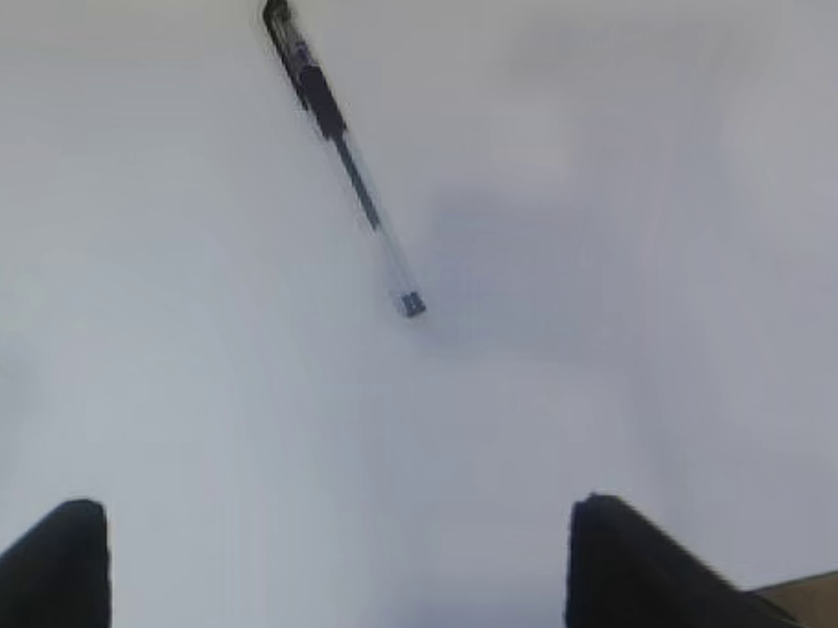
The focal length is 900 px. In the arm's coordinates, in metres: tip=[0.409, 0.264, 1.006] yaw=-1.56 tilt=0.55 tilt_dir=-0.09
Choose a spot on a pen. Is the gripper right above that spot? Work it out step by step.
Pen: pixel (308, 78)
Going straight down, the gripper lands at: (293, 513)
Gap right in the picture ≈ 0.003 m
Gap up in the picture ≈ 0.179 m
Picture right, in the arm's axes = (cos(yaw), sin(yaw)) = (cos(-1.56), sin(-1.56)) = (0.011, -1.000)
Picture up, in the arm's axes = (-sin(yaw), cos(yaw)) = (1.000, 0.011)
Move = gap right × picture right + gap up × picture up = 0.003 × (0.011, -1.000) + 0.179 × (1.000, 0.011) = (0.179, -0.001) m
Target = tip + move = (0.409, 0.264) + (0.179, -0.001) = (0.588, 0.263) m
Length of the move = √(0.179² + (-0.001)²) = 0.179 m
Lined up (within 0.02 m)? 0.179 ≥ 0.02, so no
